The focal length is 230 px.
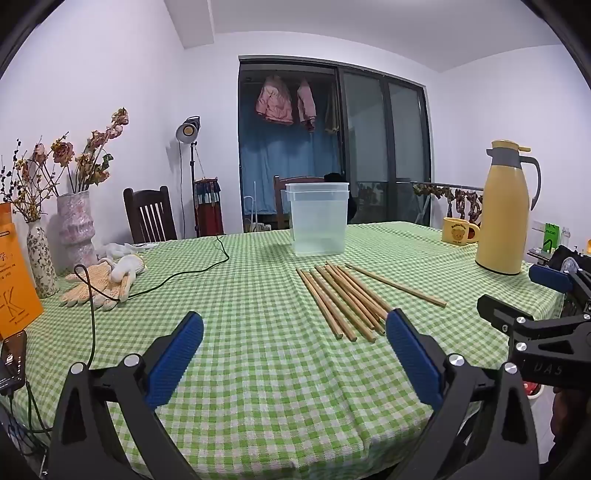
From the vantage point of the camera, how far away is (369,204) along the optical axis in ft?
7.995

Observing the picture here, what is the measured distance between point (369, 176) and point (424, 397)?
2.562 metres

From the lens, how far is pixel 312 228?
531mm

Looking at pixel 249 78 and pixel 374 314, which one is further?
pixel 249 78

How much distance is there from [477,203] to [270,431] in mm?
2181

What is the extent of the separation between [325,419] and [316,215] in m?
0.438

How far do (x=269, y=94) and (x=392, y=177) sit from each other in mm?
1768

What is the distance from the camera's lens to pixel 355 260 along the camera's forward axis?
50.3cm

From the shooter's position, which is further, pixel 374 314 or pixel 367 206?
pixel 367 206

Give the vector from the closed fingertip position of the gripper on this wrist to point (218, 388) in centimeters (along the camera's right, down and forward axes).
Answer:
(-6.8, 9.5, 4.4)

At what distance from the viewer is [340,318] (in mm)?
281

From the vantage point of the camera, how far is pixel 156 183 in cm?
133.3

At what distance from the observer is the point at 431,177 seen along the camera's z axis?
239.4 cm

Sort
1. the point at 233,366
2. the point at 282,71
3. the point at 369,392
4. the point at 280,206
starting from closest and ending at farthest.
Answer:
the point at 369,392, the point at 233,366, the point at 280,206, the point at 282,71

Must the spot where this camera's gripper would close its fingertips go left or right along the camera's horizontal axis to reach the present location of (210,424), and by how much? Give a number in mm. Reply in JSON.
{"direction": "left", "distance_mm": 66}

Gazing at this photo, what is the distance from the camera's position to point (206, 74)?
157.1 centimetres

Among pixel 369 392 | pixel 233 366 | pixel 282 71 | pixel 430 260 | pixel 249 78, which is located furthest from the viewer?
pixel 249 78

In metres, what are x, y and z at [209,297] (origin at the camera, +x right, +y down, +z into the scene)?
(-0.137, 0.081, 0.354)

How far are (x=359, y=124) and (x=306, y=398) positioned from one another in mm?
2575

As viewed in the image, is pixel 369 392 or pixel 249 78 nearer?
pixel 369 392

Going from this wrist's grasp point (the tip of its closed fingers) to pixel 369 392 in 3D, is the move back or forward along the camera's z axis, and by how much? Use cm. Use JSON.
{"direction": "forward", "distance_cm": 3.3}

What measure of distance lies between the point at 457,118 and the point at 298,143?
2.324 metres

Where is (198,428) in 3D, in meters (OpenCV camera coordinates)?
(-0.075, 0.144, 0.128)

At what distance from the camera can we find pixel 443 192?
78.79 inches

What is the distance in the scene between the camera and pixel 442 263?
44.5 cm

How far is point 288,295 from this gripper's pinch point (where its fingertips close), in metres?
0.232

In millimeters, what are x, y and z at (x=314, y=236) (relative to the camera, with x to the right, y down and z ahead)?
(53, -29, 537)
